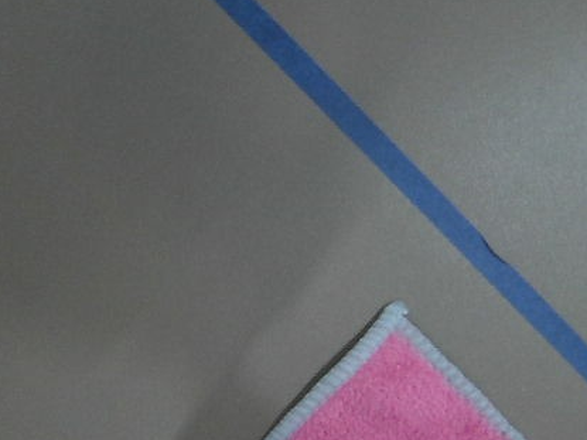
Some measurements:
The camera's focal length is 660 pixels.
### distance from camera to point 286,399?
21.5 cm

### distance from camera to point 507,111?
24.4 cm

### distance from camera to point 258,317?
21.5 cm

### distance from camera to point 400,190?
23.1 cm

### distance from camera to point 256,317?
21.5 cm

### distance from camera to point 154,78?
21.2 cm

